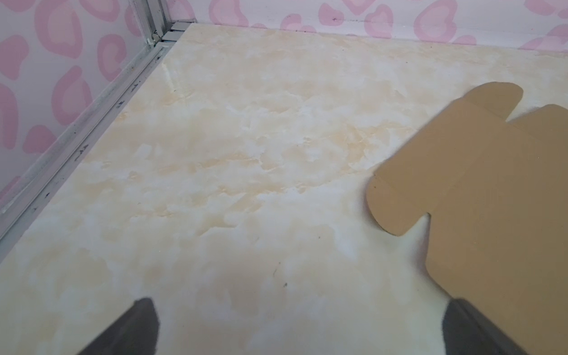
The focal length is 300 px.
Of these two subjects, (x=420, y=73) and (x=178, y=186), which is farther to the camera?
(x=420, y=73)

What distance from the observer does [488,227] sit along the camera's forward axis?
21.9 centimetres

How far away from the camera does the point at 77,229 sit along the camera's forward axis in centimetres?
23.0

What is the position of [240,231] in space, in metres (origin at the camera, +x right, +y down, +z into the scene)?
(-0.031, 0.035, 0.224)

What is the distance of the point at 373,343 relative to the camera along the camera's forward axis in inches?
7.10

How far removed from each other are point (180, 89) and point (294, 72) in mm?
127

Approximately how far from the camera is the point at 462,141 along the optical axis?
26.9 cm

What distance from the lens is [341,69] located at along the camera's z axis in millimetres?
343

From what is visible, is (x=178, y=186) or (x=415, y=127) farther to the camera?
(x=415, y=127)

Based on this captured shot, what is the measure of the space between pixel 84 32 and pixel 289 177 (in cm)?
30.1

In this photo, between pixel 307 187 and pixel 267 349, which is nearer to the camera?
pixel 267 349

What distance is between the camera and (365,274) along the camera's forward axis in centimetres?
20.3

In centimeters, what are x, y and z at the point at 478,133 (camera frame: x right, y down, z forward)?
(18.4, -4.0, 27.5)

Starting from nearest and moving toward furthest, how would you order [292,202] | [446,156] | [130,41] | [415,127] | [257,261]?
[257,261], [292,202], [446,156], [415,127], [130,41]

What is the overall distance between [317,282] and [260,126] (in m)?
0.145

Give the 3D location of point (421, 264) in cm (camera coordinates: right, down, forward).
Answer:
(9.3, 5.4, 20.5)

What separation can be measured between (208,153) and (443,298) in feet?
0.669

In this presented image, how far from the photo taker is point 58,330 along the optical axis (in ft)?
0.626

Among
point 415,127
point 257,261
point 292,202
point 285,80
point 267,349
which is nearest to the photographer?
point 267,349

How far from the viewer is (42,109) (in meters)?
0.322

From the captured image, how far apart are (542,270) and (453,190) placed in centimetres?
7.2

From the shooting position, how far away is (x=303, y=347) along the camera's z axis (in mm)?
181

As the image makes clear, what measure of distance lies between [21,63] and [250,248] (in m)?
0.280
